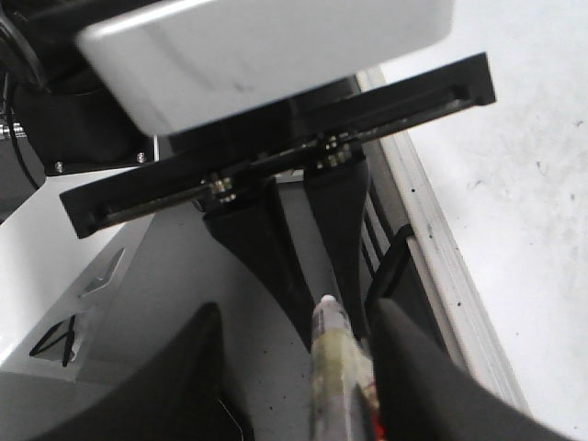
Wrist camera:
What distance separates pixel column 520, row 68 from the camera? 26.3 cm
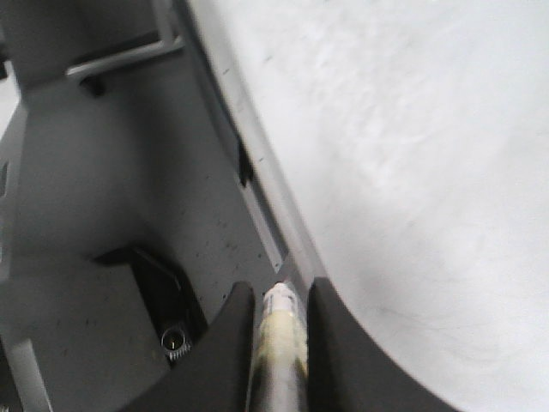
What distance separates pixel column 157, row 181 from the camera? 122.6 cm
